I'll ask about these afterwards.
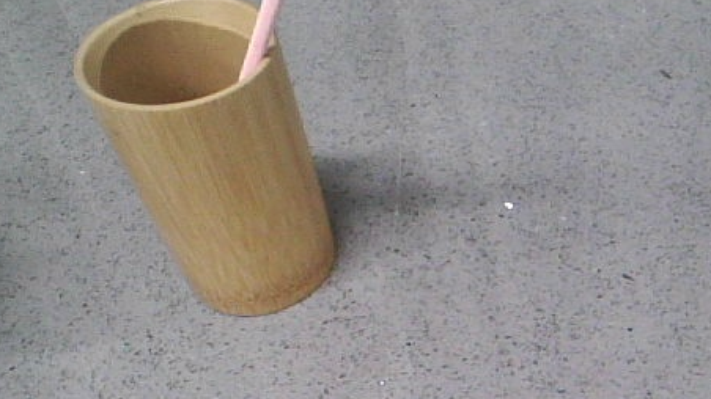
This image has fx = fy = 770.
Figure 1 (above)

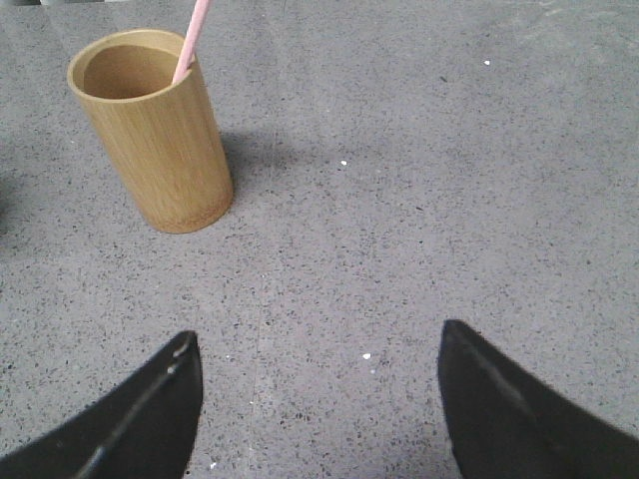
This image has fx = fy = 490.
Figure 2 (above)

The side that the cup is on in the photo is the left.
